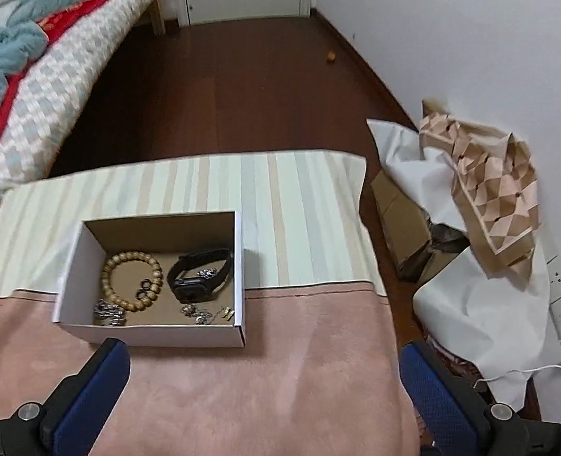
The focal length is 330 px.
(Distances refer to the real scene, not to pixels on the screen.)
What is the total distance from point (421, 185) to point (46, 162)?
841mm

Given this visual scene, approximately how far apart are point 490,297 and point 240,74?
139.0 cm

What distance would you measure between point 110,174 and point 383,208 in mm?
676

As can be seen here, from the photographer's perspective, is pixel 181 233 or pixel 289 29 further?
pixel 289 29

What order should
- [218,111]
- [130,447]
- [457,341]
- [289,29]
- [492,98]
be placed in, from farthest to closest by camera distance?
1. [289,29]
2. [218,111]
3. [492,98]
4. [457,341]
5. [130,447]

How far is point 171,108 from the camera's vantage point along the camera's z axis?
4.218 ft

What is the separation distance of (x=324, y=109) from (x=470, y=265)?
2.942 feet

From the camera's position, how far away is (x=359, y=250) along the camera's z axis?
38.2 centimetres

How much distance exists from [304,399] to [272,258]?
160 mm

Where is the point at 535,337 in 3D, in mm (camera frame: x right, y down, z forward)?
(579, 231, 535)

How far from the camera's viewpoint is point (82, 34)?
800 mm

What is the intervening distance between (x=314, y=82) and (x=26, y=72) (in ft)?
3.924

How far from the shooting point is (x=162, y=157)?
1.103 metres

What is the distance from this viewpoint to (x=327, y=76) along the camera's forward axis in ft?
4.809

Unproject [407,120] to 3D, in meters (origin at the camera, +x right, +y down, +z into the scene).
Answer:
(0.507, -0.432, 1.182)

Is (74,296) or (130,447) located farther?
(74,296)

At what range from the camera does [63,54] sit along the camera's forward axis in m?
0.691

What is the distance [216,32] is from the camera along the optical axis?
181.7 centimetres

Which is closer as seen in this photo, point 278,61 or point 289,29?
point 278,61

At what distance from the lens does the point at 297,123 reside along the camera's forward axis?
1.227 meters

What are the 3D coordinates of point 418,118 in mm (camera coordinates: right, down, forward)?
(519, -416, 1103)

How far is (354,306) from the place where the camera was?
13.34 inches

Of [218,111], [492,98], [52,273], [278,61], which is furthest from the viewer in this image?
[278,61]
